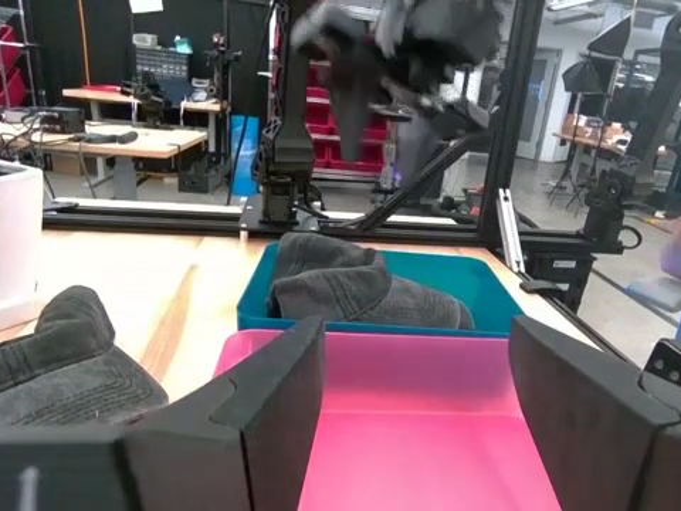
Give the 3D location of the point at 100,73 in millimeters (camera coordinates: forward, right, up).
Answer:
(4179, -2089, 1593)

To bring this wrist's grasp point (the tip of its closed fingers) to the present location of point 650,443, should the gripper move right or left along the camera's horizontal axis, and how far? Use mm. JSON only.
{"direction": "right", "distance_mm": 21}

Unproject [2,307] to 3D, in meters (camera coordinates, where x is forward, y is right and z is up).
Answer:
(0.464, -0.323, -0.050)

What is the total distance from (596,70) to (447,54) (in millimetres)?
4787

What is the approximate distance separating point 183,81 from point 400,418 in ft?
13.39

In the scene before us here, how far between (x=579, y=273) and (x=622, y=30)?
4587 mm

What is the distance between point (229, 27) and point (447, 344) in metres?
4.65

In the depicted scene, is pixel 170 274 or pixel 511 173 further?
pixel 511 173

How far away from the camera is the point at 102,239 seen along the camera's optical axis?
0.73 metres

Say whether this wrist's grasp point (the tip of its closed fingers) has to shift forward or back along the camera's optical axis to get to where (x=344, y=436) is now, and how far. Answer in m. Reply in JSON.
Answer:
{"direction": "forward", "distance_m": 0.245}

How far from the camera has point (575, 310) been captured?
87.3 centimetres

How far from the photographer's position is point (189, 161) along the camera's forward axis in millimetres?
2894

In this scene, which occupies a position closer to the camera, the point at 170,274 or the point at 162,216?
the point at 170,274

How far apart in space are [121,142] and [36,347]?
78.52 inches

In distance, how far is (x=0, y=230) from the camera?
442 millimetres

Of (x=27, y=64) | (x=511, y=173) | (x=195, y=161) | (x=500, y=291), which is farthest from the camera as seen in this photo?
(x=27, y=64)

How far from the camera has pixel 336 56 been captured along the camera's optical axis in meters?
0.36

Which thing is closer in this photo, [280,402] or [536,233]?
[280,402]

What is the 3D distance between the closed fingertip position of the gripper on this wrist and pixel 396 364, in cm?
26.9

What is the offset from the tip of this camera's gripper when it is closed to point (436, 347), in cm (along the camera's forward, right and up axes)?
(25.5, 5.8, -5.3)

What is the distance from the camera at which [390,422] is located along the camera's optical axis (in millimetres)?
372

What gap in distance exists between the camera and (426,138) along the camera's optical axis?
0.40 metres

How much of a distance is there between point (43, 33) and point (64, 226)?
4265mm

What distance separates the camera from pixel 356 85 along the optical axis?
35.4 cm

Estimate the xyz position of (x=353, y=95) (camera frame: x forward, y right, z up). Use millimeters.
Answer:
(356, 11, 123)

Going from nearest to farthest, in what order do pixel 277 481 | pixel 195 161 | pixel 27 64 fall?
pixel 277 481 → pixel 195 161 → pixel 27 64

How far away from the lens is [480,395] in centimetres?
38.0
